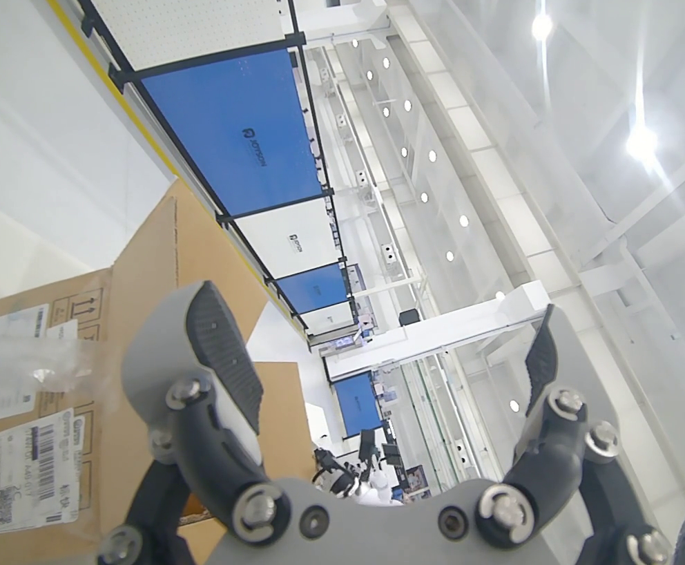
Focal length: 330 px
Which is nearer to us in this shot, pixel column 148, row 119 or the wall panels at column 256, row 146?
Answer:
Pixel column 148, row 119
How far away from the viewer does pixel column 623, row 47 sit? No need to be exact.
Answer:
Roughly 3.4 meters
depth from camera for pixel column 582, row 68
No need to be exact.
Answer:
Roughly 4.0 meters
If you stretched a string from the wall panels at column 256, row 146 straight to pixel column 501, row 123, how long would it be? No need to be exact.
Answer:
Roughly 4.8 meters
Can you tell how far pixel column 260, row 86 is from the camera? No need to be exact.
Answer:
Roughly 2.3 meters
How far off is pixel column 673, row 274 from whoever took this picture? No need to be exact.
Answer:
Roughly 3.5 meters
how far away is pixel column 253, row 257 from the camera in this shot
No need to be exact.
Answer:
Roughly 4.0 meters
